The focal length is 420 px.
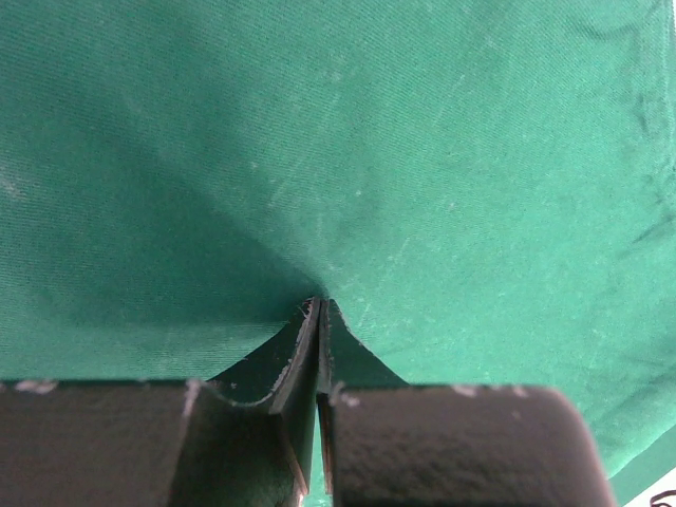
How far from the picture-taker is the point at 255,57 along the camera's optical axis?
3.83 inches

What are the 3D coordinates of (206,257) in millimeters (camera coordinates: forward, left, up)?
(123, 38, 0)

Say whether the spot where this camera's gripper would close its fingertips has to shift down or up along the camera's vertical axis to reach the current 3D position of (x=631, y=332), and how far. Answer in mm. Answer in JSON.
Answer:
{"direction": "down", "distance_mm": 25}

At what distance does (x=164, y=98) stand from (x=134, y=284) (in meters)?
0.05

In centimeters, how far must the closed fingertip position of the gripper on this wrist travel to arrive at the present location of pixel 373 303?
2.7

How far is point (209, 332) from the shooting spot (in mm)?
140

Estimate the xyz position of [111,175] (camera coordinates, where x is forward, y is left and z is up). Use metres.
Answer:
(0.099, 0.054, 0.020)

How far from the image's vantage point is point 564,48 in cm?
13.3

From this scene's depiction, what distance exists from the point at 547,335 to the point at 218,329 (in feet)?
0.59

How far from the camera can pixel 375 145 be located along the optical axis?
0.12 m

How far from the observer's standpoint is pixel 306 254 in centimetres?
13.9

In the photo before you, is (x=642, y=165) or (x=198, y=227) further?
(x=642, y=165)

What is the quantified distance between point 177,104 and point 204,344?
0.08 metres

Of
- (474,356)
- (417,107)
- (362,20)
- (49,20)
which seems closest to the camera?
(49,20)

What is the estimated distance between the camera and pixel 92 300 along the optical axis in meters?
0.12

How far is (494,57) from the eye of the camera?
0.12 m

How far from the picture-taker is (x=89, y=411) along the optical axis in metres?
0.03

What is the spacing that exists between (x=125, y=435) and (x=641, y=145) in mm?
215

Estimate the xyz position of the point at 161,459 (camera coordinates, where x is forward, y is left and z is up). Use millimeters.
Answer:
(30, 13, -15)

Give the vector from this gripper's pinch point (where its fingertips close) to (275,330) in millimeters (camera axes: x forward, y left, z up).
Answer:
(4, 17, -9)

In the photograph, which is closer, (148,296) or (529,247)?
(148,296)

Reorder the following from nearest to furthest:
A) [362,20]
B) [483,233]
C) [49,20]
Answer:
[49,20] < [362,20] < [483,233]

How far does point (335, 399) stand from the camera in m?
0.03

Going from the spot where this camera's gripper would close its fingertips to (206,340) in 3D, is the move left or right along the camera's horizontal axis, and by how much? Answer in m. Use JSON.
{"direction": "left", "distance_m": 0.039}

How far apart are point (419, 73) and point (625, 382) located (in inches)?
9.25

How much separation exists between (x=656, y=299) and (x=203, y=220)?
0.805ft

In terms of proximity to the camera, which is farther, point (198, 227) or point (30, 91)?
point (198, 227)
